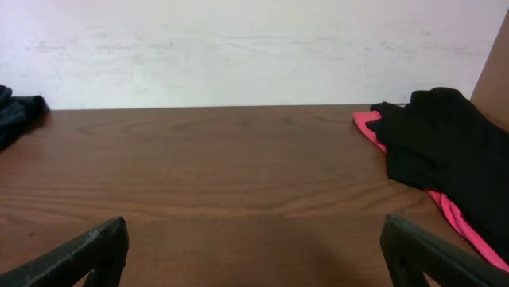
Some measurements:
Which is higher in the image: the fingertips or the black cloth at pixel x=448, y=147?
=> The black cloth at pixel x=448, y=147.
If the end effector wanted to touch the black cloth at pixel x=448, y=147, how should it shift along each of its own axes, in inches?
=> 11.6in right / 3.8in down / 11.0in forward.
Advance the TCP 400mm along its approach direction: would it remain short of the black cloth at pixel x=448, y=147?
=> No.
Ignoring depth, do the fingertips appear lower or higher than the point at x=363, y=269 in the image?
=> Higher.
